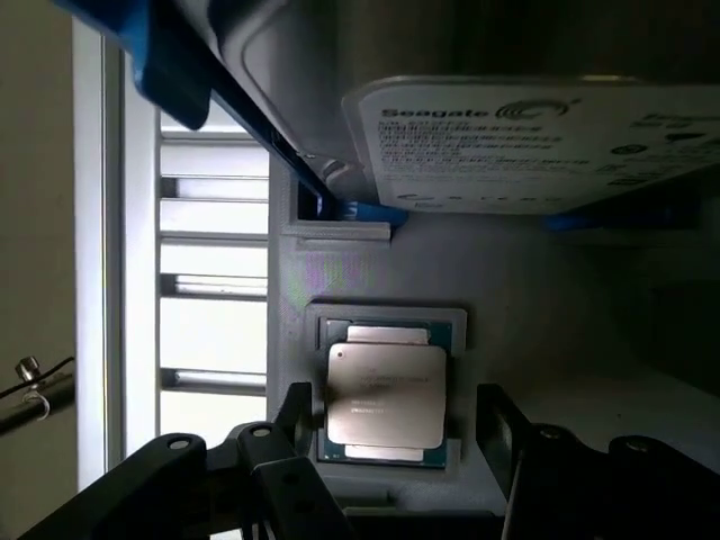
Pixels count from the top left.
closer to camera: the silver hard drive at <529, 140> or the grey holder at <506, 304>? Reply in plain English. The silver hard drive is the nearer one.
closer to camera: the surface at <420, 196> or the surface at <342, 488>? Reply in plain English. The surface at <420, 196> is the nearer one.
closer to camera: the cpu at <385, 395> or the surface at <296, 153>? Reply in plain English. The surface at <296, 153> is the nearer one.
